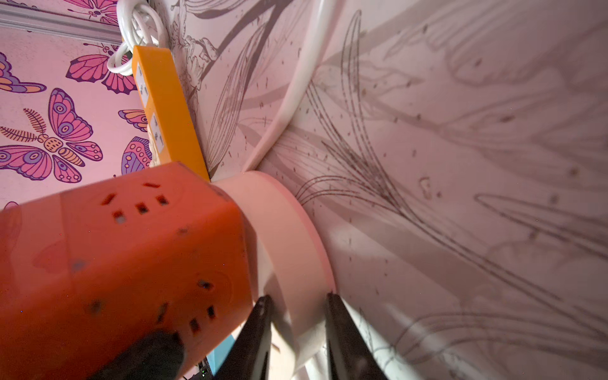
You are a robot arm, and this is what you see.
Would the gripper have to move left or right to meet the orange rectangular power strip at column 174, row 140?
left
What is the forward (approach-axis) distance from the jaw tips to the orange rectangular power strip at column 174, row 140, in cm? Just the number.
15.1
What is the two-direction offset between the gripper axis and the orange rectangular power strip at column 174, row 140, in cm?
12.9 to the left and 3.0 up
